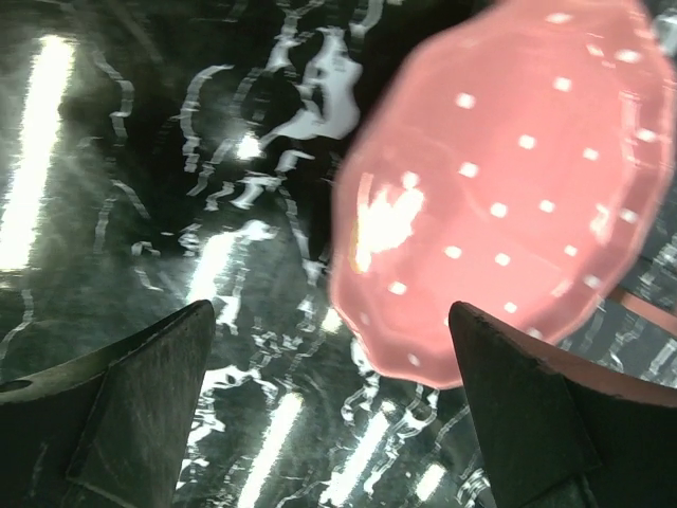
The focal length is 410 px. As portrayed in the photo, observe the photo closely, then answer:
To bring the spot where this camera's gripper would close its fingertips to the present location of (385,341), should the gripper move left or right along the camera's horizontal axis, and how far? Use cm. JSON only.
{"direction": "right", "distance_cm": 2.5}

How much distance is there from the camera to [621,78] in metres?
0.193

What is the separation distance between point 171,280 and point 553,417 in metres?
0.146

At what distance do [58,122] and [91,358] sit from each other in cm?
8.6

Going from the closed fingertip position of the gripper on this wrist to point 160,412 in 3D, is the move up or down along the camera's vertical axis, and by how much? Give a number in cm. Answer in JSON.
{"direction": "down", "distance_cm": 1.9}

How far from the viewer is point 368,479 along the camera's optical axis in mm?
287

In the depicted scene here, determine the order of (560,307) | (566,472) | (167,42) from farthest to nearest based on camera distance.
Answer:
(560,307) > (167,42) > (566,472)

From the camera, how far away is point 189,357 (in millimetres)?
121

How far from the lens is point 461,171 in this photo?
0.621 feet

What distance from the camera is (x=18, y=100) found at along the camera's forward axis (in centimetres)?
12.7

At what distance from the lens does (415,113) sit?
0.166 metres

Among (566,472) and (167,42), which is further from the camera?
(167,42)

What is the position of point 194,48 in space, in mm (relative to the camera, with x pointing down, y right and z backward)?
(-71, -49, -138)

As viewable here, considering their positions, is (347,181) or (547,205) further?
(547,205)

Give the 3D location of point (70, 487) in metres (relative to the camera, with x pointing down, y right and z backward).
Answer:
(0.039, -0.046, -0.069)

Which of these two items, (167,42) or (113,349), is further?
(167,42)

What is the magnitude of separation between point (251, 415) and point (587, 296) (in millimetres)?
209

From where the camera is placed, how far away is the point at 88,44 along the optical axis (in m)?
0.127

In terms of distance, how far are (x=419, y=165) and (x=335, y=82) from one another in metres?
0.050

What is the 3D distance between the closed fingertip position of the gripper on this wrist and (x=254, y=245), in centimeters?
5.1

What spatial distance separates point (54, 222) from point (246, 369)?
0.349 ft

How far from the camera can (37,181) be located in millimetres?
138

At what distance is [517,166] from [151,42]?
0.165m

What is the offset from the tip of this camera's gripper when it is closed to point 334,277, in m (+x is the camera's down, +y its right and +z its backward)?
(-0.011, 0.000, -0.027)

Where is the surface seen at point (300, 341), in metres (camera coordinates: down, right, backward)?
(0.042, -0.020, -0.210)

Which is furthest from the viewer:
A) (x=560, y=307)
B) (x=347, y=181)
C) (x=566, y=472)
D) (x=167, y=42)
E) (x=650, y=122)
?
(x=560, y=307)

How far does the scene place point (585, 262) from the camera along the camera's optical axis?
9.73 inches
